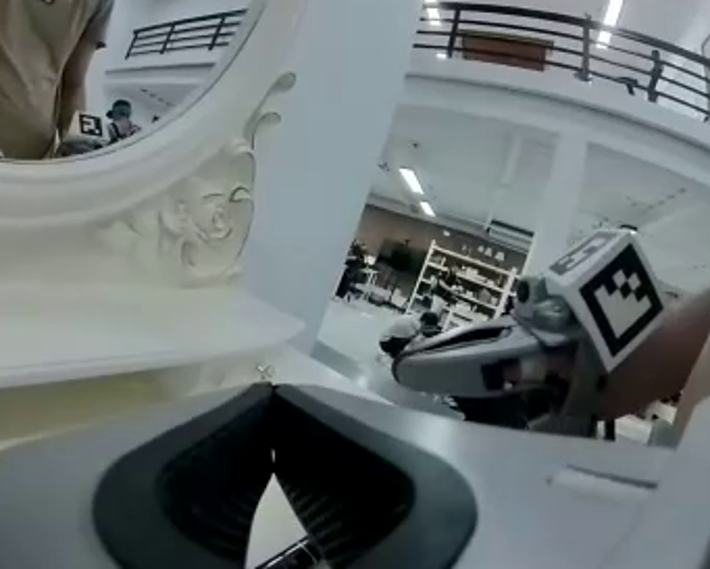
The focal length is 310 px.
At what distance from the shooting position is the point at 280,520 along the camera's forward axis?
0.746ft

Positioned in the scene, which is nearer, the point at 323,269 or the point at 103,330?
the point at 103,330

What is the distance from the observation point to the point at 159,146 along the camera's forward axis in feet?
0.795

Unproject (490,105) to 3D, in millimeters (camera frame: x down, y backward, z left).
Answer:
(-1532, -2535, -1285)

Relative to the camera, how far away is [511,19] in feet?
8.553

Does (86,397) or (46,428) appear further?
(86,397)

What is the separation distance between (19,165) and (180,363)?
0.205 metres

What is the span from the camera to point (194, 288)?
379 mm

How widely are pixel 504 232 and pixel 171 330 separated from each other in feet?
18.813

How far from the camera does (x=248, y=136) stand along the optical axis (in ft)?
1.161

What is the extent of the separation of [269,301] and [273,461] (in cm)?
54.1

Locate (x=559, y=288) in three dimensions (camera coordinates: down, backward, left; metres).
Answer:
(0.006, -0.208, -0.139)

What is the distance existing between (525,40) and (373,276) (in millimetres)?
4163

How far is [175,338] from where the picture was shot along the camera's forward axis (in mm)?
240

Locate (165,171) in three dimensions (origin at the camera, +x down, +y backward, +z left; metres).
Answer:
(-0.109, -0.256, 0.184)

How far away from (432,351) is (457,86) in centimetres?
315.9

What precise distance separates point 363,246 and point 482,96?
3.429 metres

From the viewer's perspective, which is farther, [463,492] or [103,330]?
[103,330]

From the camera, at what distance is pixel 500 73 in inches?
94.38

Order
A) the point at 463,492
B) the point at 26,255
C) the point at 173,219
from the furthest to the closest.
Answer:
the point at 173,219 → the point at 26,255 → the point at 463,492

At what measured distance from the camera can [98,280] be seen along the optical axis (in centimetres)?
24.7

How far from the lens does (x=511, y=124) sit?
8.404 ft

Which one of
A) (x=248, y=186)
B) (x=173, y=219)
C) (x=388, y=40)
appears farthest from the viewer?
(x=388, y=40)
